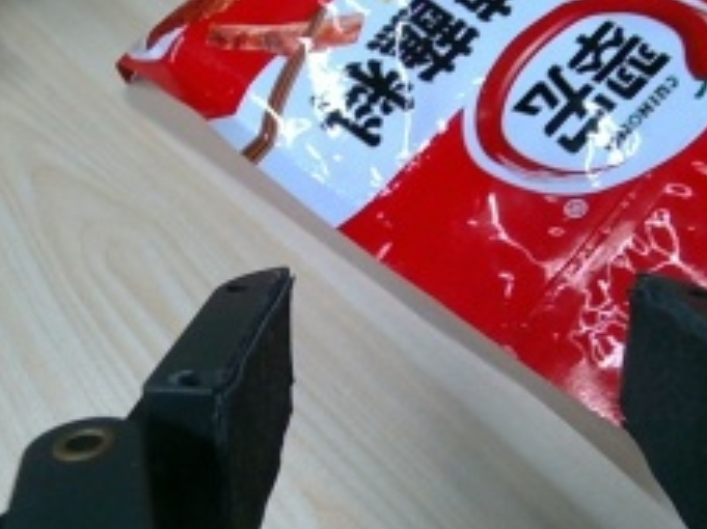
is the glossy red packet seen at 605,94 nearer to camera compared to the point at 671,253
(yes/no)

No.

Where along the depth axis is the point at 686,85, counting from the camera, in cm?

17.4 cm.

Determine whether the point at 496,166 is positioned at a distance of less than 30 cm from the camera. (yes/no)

Yes.

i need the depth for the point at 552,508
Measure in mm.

I'd say 139 mm.

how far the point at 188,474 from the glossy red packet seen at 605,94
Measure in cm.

They're about 15.2 cm apart.

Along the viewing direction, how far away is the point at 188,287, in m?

Roughly 0.195 m.

